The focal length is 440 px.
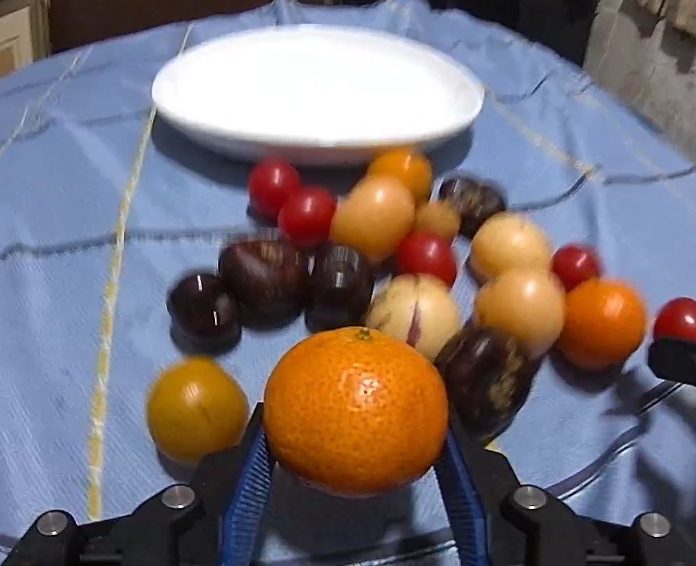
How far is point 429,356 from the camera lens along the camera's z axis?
6.28 inches

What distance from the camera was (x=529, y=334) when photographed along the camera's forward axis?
15.7 cm

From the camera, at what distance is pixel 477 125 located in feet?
1.108

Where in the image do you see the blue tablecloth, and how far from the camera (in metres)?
(7, 352), 0.164 metres

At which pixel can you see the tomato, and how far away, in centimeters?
(684,322), 13.1 centimeters

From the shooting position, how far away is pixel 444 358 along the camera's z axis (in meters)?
0.146

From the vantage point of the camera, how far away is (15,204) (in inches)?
9.26

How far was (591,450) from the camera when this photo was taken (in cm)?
15.6

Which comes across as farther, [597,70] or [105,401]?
[597,70]

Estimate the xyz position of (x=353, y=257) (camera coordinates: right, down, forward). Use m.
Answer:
(0.002, -0.011, 0.182)

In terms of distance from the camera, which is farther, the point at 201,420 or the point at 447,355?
the point at 447,355

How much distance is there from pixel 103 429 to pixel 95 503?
31mm

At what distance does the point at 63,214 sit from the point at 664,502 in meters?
0.363

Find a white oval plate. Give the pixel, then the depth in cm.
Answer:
(317, 91), 34.4 cm

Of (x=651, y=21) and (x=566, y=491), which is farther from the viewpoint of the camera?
(x=651, y=21)

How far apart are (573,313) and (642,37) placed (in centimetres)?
168.2

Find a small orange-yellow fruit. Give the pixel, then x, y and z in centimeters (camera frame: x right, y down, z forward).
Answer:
[195,406], at (-4.8, 3.8, 12.6)

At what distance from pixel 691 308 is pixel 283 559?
0.181 meters

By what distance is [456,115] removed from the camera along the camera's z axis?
0.311 m

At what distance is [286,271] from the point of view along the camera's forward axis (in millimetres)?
178

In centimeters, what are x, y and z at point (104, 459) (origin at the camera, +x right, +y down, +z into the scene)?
(-9.6, 6.7, 14.0)
